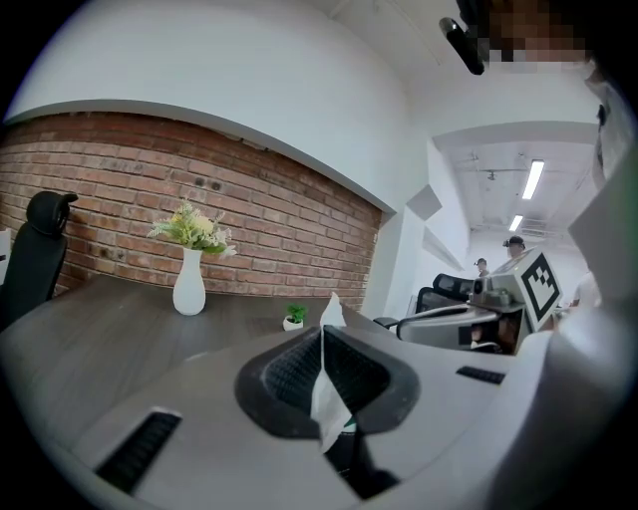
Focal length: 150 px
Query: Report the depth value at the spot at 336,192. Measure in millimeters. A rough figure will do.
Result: 852
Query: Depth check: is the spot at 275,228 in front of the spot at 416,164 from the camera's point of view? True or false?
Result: true
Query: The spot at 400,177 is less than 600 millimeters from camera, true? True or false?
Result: false
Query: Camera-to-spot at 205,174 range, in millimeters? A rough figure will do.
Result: 485
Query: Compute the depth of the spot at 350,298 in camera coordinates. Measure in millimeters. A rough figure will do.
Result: 1049
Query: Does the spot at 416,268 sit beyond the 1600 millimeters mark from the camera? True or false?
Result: false
